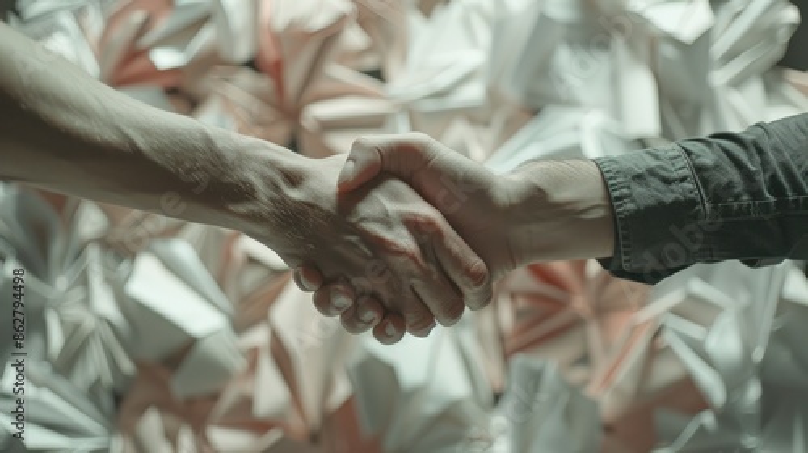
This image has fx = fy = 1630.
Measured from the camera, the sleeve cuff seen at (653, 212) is 42 in away.
